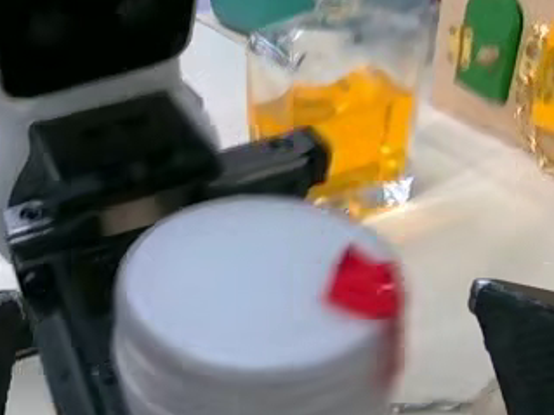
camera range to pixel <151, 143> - 14 centimetres
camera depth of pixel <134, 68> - 14 centimetres
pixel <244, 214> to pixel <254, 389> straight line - 3 centimetres
